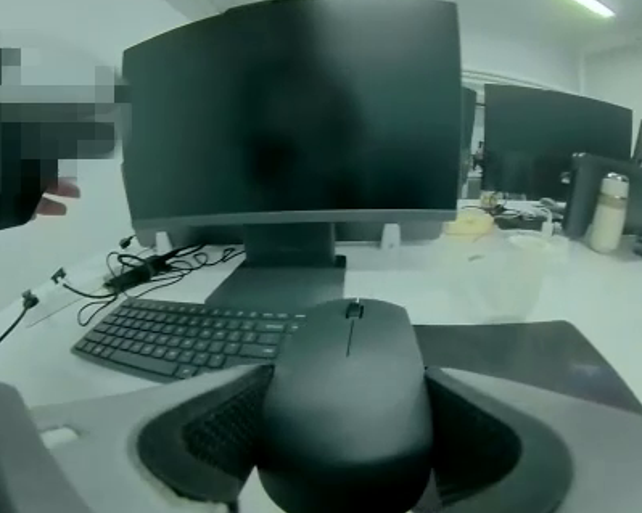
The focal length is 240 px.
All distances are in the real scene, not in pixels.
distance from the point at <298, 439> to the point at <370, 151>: 0.31 meters
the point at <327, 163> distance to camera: 0.31 meters
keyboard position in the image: <182, 332>
